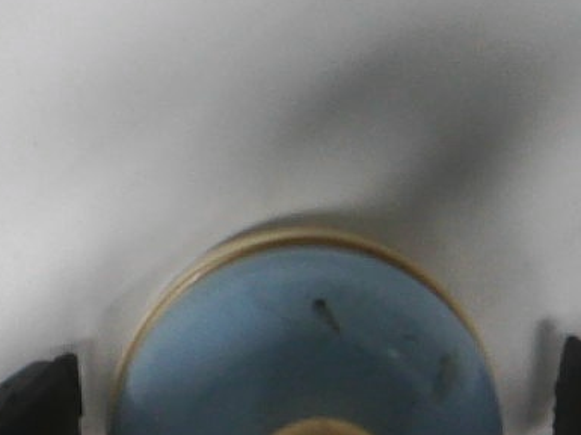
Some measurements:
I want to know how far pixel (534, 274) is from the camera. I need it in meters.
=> about 0.127 m
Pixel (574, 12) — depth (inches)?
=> about 5.0 in
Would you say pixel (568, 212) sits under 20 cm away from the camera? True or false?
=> true
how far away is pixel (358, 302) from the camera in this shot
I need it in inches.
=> about 4.0 in
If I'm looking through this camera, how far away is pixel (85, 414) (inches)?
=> about 5.0 in
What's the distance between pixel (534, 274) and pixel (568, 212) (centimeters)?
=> about 1.2 cm
